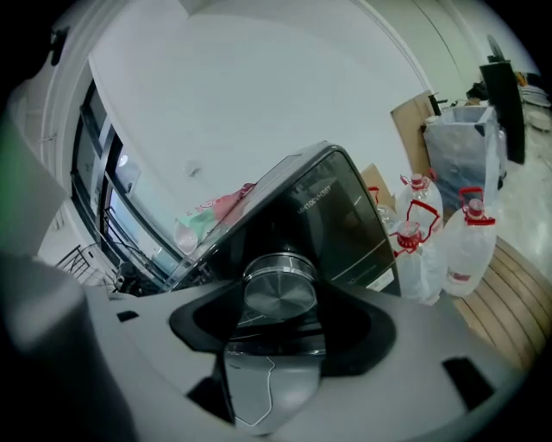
State how much farther from the camera pixel <218, 124> is than pixel <329, 159>. Round it.
58 centimetres.

Could you estimate how far pixel <282, 184> is from the camera? Round it.
8 centimetres.

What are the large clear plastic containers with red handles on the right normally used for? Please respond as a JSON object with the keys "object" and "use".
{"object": "large clear plastic bottles with red handles", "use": "storing and carrying liquids such as water"}

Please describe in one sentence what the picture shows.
A wide-angle view from a gripper shows its fingers at a round silver knob on a dark-fronted appliance, with clear plastic bottles with red handles and a bagged bin to the right and a white wall behind.

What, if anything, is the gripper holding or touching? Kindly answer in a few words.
A round metallic knob

I'd like the distance from the camera to the metal dial @ <279, 290>. Round it.
9 centimetres.

If I'm looking through this camera, how far away is pixel <324, 208>? Round it.
9 centimetres.

